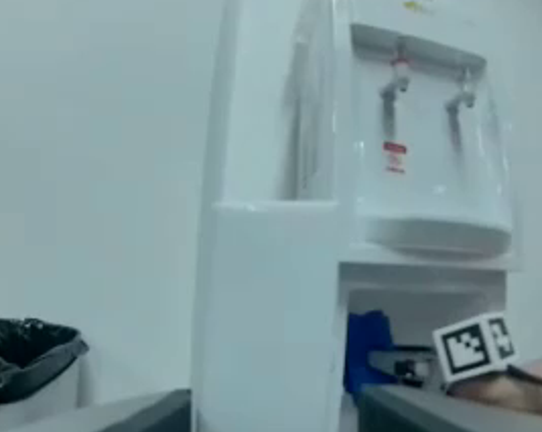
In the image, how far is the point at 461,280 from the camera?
394mm

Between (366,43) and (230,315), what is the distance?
1.597 ft

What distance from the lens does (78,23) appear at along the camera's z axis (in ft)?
1.492

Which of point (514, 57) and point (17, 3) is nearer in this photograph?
point (17, 3)

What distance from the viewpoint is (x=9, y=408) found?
16.4 cm

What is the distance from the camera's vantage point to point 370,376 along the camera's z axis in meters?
0.414

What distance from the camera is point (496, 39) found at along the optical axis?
0.828 m

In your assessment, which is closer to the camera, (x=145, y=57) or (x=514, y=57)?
(x=145, y=57)

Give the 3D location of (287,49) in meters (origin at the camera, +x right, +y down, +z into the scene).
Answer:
(0.042, -0.424, 0.734)

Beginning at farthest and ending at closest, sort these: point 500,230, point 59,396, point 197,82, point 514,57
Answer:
1. point 514,57
2. point 197,82
3. point 500,230
4. point 59,396

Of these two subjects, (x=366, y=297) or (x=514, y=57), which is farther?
(x=514, y=57)

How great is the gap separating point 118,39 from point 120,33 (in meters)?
0.014

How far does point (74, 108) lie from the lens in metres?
0.417

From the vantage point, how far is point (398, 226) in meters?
0.337

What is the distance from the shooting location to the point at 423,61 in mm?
452

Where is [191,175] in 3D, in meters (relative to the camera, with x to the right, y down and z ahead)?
(-0.107, -0.056, 0.406)

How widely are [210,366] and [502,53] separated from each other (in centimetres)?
122.1

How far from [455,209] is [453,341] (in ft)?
0.604

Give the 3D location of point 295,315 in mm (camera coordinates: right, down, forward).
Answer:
(7, 26, 78)

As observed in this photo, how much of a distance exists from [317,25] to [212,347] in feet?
1.935

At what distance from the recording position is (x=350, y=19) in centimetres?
41.8

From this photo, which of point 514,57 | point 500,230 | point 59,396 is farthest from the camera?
point 514,57

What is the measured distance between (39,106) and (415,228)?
57.9 centimetres
